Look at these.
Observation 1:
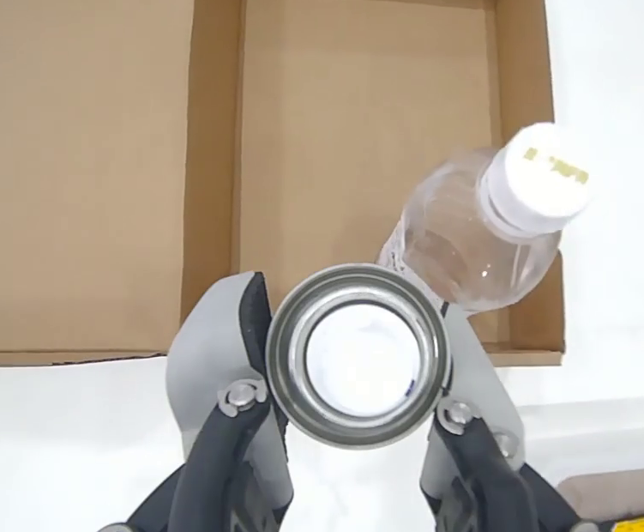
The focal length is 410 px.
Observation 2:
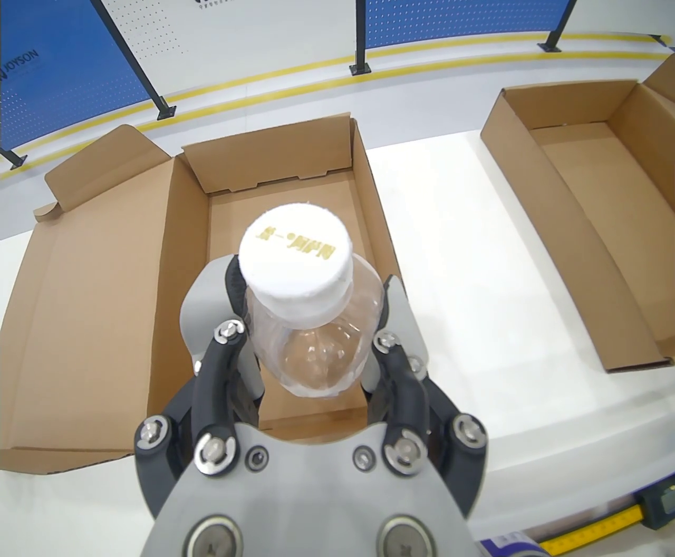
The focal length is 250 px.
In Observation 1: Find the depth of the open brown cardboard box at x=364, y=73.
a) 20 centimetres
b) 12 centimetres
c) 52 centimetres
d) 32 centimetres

d

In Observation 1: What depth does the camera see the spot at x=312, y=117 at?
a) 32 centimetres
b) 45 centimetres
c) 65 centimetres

a

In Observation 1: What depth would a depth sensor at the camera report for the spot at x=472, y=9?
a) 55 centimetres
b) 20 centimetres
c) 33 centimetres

c

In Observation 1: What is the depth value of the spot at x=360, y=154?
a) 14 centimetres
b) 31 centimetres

b

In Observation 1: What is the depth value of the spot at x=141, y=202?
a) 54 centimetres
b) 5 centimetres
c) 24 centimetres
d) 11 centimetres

c

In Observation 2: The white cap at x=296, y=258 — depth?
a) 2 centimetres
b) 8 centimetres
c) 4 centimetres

b

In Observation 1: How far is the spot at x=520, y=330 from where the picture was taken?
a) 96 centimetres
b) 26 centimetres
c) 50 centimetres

b

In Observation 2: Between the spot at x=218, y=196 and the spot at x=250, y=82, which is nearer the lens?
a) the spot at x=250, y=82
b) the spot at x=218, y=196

b

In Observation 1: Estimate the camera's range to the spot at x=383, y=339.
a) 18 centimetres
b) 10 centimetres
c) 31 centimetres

b

